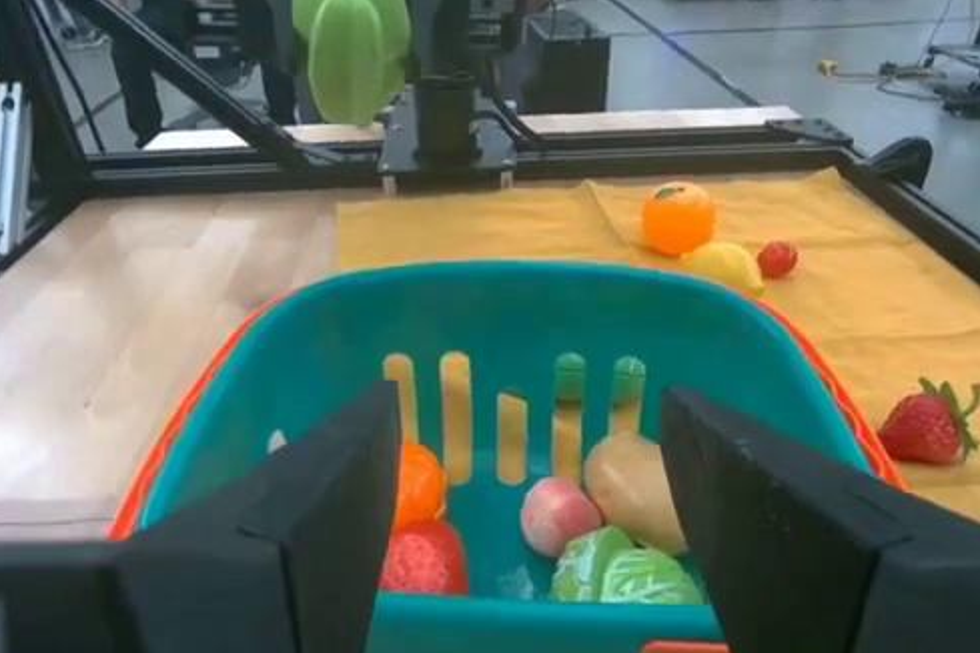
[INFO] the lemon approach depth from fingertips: 307 millimetres
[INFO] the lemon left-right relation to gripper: right
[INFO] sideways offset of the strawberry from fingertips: 209 millimetres to the right
